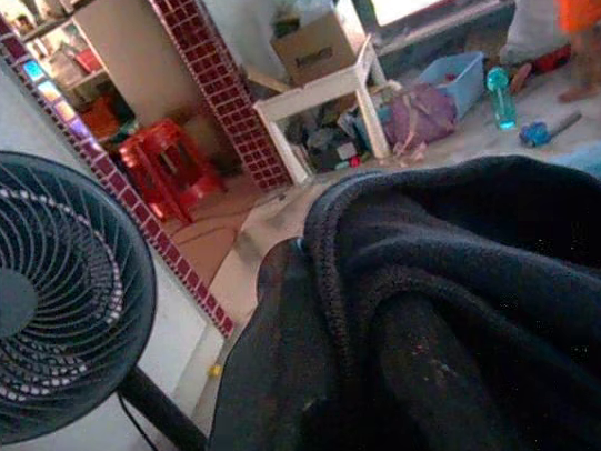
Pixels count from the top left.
Give the depth of the black garment seen at <482, 307> relative to the camera.
A: 0.014 m B: 0.152 m C: 0.069 m D: 0.032 m
C
Which of the point at <74, 318> or the point at <11, 132> is the shorter distance from the camera?
A: the point at <74, 318> B: the point at <11, 132>
A
checking depth order, the point at <393, 262> or the point at <2, 303> nearer the camera?
A: the point at <2, 303> B: the point at <393, 262>
B
Guess how far the point at <137, 267> is from the lens.
A: 0.462 m B: 0.937 m
A
Distance of the point at <47, 363> from camera < 1 m?
A: No B: Yes
B
